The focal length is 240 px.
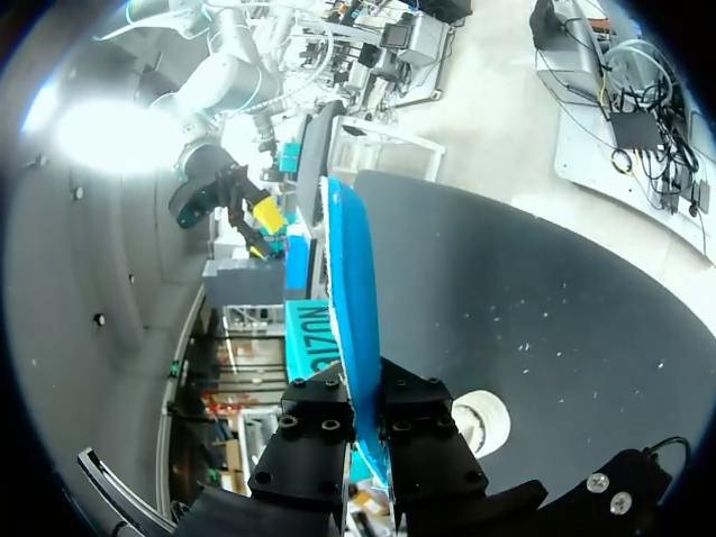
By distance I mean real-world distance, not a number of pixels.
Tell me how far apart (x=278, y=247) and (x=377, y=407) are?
191.2 cm

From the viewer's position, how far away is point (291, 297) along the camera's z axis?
5.171 ft

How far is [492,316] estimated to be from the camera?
21.5 centimetres

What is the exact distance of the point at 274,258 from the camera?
1861 millimetres

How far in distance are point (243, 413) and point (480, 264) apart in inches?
103.16

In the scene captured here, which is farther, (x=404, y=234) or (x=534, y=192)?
(x=534, y=192)

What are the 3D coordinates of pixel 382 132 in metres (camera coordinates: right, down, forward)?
(0.127, -0.740, 1.129)

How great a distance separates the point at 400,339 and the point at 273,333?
4.166m

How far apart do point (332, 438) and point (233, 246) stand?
5947 mm

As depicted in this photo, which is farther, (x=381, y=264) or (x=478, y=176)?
(x=478, y=176)

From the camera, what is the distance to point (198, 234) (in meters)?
4.714

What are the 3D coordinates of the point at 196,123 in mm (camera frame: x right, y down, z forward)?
(-248, -223, 247)

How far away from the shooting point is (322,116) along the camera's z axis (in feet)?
3.984

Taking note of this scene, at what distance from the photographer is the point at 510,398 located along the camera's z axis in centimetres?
17.6

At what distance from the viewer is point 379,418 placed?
81 mm

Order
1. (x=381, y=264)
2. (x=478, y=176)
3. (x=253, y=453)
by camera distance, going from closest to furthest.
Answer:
(x=381, y=264)
(x=478, y=176)
(x=253, y=453)

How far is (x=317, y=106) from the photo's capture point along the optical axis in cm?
389.5

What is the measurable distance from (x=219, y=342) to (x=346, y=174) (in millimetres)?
3512

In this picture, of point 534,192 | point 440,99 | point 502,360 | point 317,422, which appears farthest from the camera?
point 440,99

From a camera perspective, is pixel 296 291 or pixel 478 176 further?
pixel 296 291

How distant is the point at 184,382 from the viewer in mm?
2442

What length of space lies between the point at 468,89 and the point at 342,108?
781mm

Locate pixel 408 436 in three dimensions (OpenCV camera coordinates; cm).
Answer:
(1.6, 5.4, 6.1)
